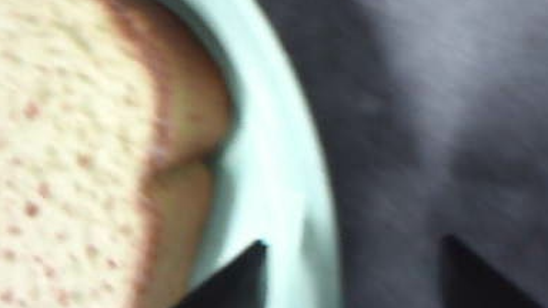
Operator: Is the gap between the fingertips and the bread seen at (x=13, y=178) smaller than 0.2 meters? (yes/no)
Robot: Yes.
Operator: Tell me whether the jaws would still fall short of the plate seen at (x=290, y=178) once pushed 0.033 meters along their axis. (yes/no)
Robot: No.
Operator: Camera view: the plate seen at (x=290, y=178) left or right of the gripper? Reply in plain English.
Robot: From what I can see, left.
